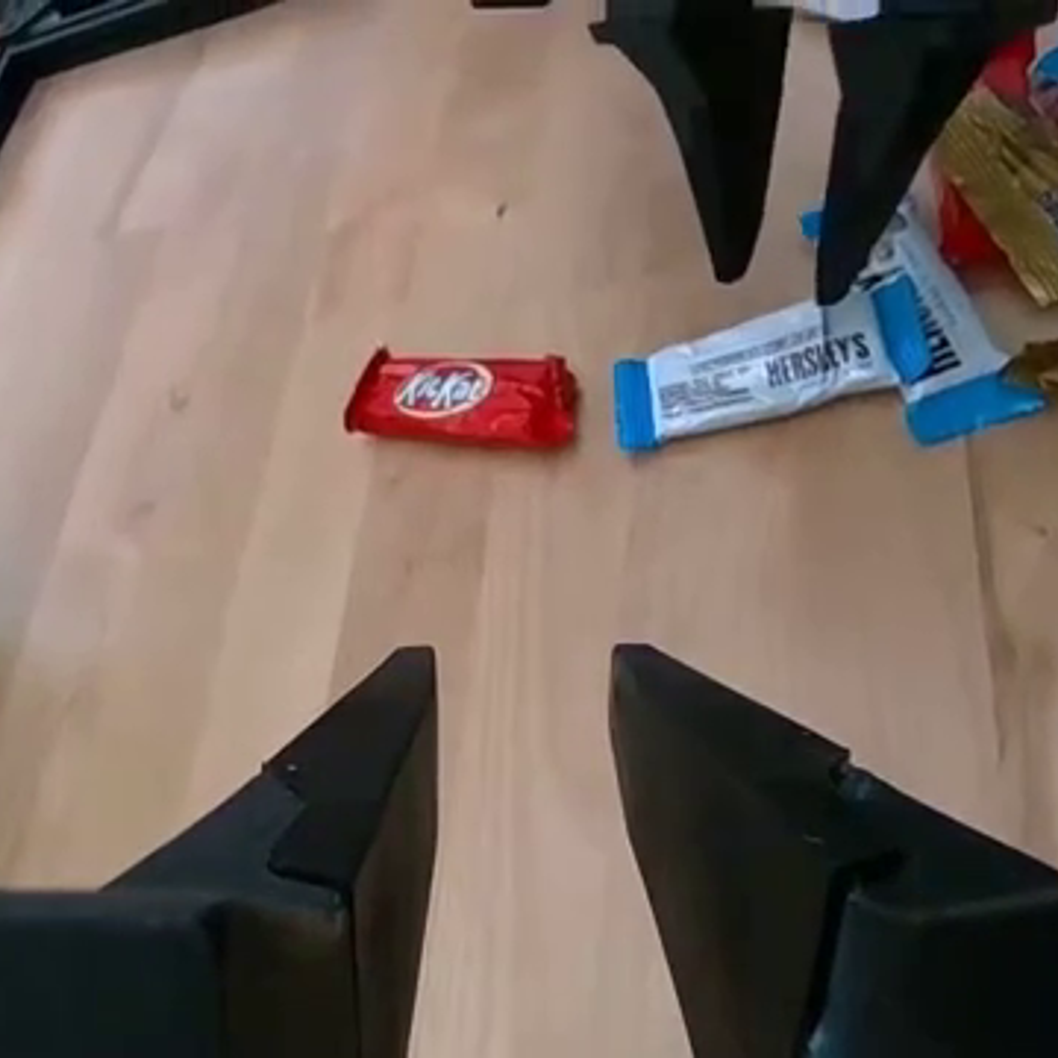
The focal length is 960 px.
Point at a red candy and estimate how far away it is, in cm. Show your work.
Location: (468, 401)
Edges: (355, 393), (575, 404)
Apparent span = sqrt((575 - 355)**2 + (404 - 393)**2) = 220 px
Real span ~ 8.0 cm
Depth = focal length * real span / apparent span = 960 * 8.0 / 220 = 34.9 cm
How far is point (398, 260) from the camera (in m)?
0.390
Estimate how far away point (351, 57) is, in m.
0.469
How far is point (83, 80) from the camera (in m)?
0.566
